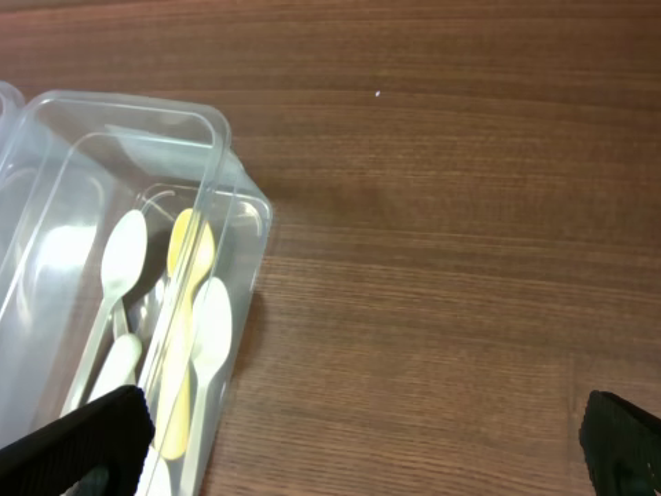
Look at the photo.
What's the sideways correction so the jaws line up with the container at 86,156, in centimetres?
18.5cm left or so.
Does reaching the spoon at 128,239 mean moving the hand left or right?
Left, judging by the image.
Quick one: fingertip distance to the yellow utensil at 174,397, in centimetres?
My estimate: 22.7cm.
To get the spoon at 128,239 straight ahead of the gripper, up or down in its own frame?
You'd move down.
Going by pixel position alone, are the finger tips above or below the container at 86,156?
The finger tips appear below the container at 86,156 in the image.
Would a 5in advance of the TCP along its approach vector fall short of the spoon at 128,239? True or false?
True
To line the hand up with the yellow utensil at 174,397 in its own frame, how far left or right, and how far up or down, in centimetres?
Move 12.0cm left and 13.1cm down.
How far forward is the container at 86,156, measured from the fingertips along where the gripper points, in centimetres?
21.6cm or so.
